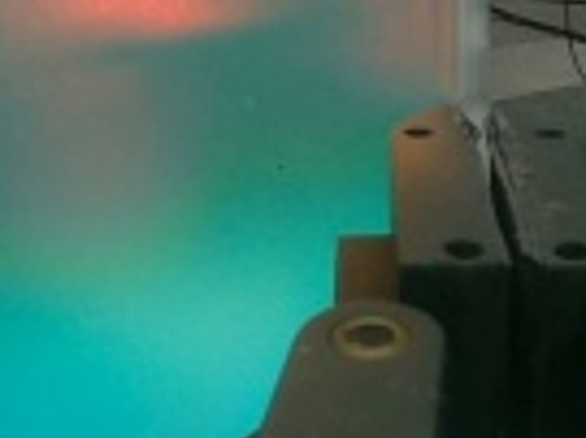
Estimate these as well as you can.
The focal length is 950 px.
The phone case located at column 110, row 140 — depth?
129 millimetres

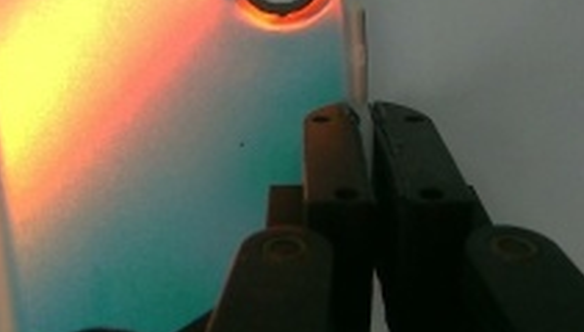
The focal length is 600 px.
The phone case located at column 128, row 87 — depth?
113 millimetres

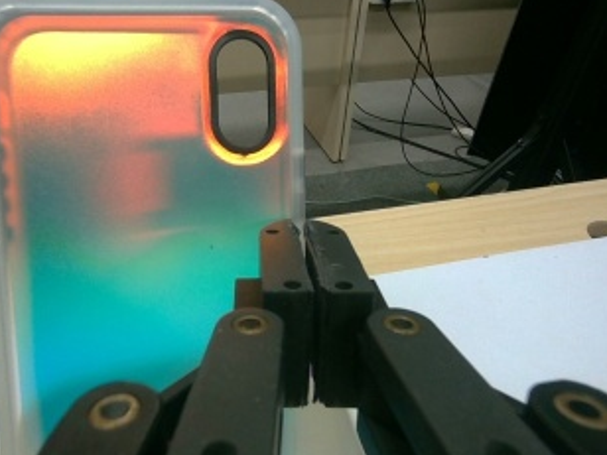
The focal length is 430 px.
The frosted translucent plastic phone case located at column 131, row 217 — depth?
127 millimetres

